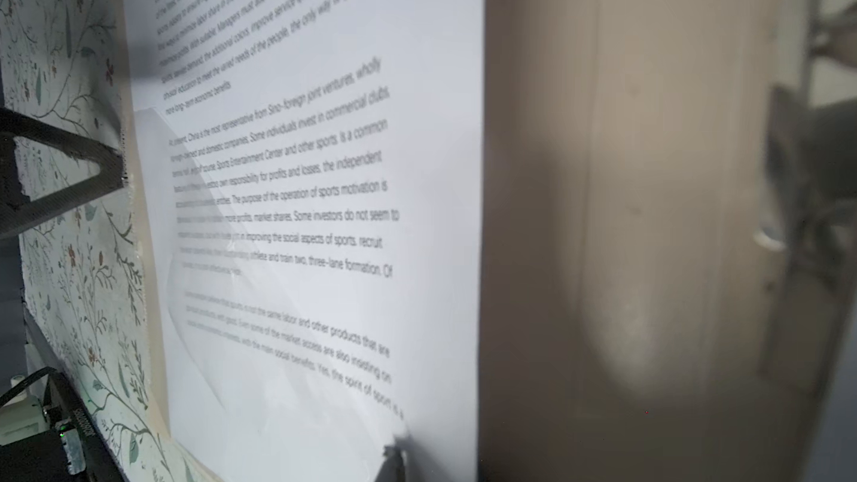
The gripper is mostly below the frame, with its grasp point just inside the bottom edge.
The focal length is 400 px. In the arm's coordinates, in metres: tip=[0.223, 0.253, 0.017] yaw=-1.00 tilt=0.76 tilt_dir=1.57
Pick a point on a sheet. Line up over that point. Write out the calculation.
Sheet: at (303, 14)
Going straight down, the gripper lands at: (433, 477)
Offset right in the picture ≈ -0.037 m
Offset up in the picture ≈ 0.106 m
Picture right, in the arm's axes = (cos(yaw), sin(yaw)) = (cos(-1.00), sin(-1.00)) = (0.540, -0.841)
Picture up, in the arm's axes = (-sin(yaw), cos(yaw)) = (0.841, 0.540)
Move = offset right × picture right + offset up × picture up = -0.037 × (0.540, -0.841) + 0.106 × (0.841, 0.540) = (0.069, 0.088) m
Target = tip + move = (0.223, 0.253) + (0.069, 0.088) = (0.292, 0.341) m
Distance to move = √(0.069² + 0.088²) = 0.112 m
Lined up before moving (within 0.02 m)? 0.112 ≥ 0.02, so no
